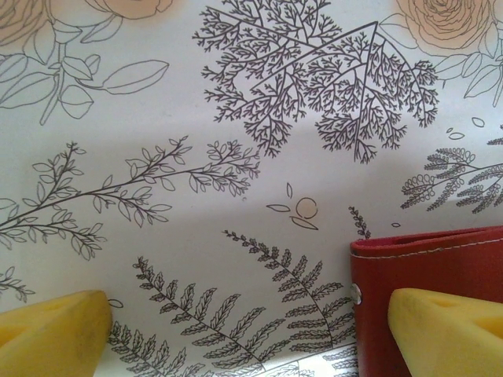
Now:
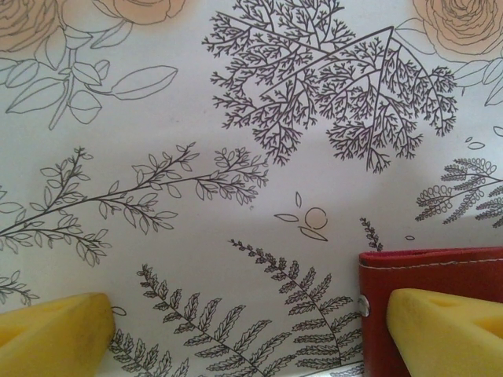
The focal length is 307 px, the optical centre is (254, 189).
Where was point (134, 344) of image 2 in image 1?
[132, 335]
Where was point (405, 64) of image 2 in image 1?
[389, 57]
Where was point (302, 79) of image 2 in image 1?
[291, 73]
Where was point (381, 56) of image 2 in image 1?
[366, 51]
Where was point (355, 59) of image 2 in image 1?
[342, 53]
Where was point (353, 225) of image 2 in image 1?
[342, 214]
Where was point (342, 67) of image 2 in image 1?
[329, 61]
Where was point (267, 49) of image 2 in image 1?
[257, 44]
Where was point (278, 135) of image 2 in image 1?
[269, 128]
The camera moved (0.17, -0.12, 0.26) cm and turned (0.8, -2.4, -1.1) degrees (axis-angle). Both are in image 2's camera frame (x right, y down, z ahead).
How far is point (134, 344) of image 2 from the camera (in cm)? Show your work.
In image 1: (132, 335)
Lens distortion: small
Corrected for the turn = (132, 335) rotated by (-0.8, 2.4, 1.1) degrees = (143, 336)
Disparity in x = 143 - 134 = 9 px, too small to triangulate
Depth: about 9.4 cm
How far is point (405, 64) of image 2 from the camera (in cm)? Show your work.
In image 1: (389, 57)
Lens distortion: small
Corrected for the turn = (389, 57) rotated by (-0.8, 2.4, 1.1) degrees = (406, 62)
Disparity in y = 62 - 64 = -2 px, too small to triangulate
Depth: about 10.1 cm
